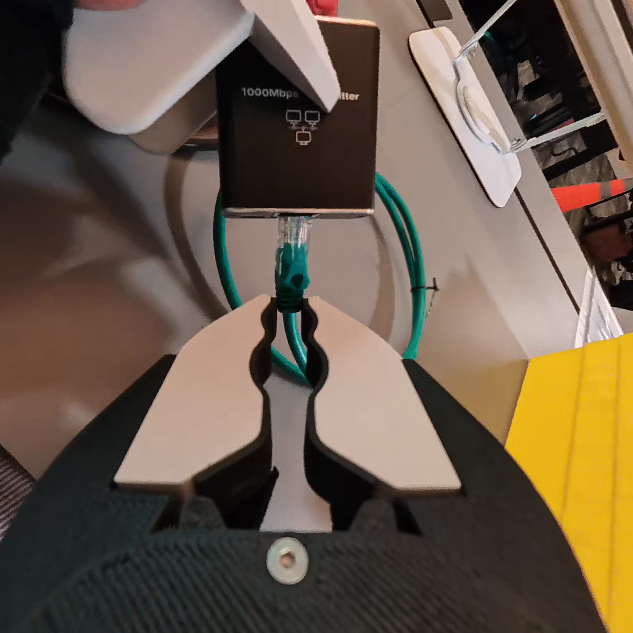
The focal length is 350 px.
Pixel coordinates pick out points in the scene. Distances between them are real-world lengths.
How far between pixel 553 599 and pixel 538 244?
1.841ft

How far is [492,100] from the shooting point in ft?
1.799

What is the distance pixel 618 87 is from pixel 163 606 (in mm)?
463

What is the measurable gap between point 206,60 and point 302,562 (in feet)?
0.363

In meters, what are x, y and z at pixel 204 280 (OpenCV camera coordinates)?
(-0.057, -0.018, 0.170)

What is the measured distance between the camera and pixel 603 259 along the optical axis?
3.894m

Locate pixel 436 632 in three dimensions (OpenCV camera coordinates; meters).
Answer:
(0.015, 0.040, 0.045)

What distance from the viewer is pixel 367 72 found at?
0.115 meters

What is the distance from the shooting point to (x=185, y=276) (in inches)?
6.43

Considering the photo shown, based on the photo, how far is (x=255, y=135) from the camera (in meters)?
0.107

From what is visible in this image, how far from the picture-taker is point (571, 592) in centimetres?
5.4

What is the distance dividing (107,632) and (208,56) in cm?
11.4

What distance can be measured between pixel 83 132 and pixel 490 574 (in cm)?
20.1

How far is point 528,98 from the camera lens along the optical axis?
3.106 metres

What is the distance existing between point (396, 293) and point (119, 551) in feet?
0.805

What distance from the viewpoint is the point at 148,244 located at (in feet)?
0.509

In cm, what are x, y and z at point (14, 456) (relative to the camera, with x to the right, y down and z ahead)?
(-10.2, 4.7, 10.8)

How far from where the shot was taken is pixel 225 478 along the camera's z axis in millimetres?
66
